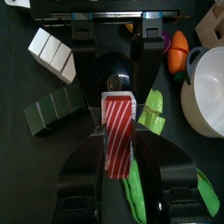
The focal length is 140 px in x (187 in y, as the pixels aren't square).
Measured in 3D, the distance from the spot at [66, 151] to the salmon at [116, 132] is fourteen centimetres.
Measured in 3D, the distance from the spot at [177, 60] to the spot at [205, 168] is sixteen centimetres.
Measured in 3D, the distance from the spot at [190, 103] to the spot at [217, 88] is nine centimetres.
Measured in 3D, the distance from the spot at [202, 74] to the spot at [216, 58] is three centimetres.
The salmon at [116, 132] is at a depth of thirteen centimetres.
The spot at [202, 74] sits twenty-six centimetres from the camera.
